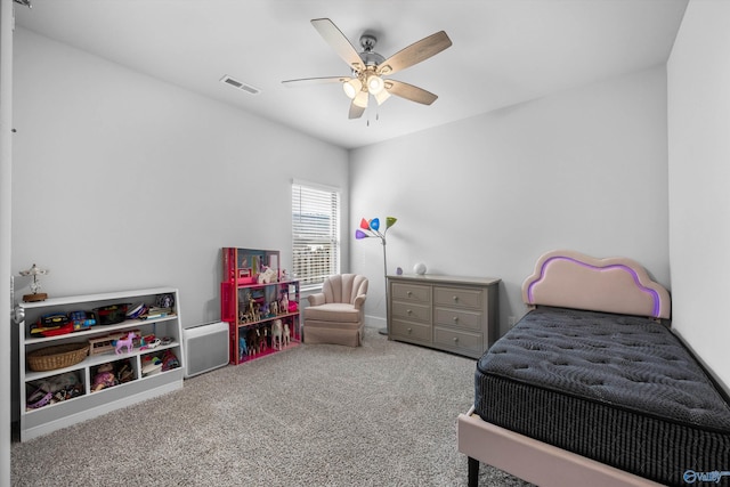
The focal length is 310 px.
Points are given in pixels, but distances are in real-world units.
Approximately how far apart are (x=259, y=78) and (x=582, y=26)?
2.66 meters

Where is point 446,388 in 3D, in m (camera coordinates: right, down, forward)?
(0.70, 1.24, 2.64)

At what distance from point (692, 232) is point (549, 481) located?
178 cm

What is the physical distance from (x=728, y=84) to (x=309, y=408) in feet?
9.73

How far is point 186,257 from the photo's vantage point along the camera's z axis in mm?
3131

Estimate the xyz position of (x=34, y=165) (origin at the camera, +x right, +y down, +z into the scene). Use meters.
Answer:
(-2.46, -0.58, 2.29)

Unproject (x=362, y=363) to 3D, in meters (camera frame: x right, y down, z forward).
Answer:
(-0.03, 1.24, 3.19)

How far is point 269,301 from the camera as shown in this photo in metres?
3.78

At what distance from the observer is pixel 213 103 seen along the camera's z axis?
335 cm

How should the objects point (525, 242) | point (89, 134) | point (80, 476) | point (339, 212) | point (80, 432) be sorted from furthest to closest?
point (339, 212)
point (525, 242)
point (89, 134)
point (80, 432)
point (80, 476)

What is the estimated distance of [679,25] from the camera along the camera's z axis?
2.18 metres

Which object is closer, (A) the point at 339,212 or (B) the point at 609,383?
(B) the point at 609,383

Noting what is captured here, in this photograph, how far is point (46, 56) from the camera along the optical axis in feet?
7.69

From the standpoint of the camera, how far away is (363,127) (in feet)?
13.5

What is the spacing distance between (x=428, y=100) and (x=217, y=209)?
244 cm

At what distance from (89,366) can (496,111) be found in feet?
14.9

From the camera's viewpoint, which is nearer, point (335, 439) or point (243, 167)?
point (335, 439)

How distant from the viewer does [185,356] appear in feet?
9.30

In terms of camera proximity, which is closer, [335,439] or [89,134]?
[335,439]

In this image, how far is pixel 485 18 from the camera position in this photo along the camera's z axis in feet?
6.97

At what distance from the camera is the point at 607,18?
2.13 m

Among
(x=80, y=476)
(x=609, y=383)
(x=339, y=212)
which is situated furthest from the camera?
(x=339, y=212)

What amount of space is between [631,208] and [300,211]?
3695 mm
